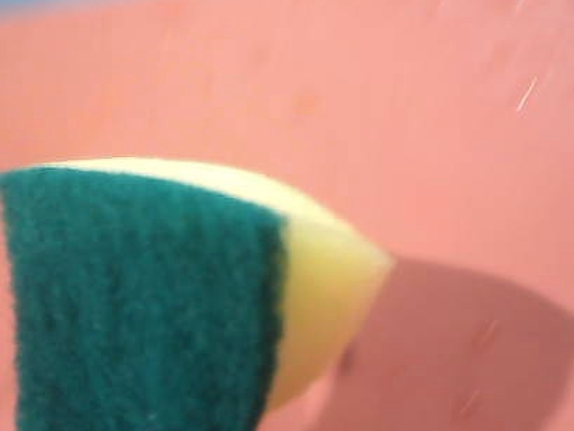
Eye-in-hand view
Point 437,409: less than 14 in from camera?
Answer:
yes
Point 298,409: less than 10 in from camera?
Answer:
yes
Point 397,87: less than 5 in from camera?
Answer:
no
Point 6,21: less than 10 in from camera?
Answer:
no
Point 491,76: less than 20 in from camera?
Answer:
yes
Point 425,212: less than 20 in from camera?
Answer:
yes
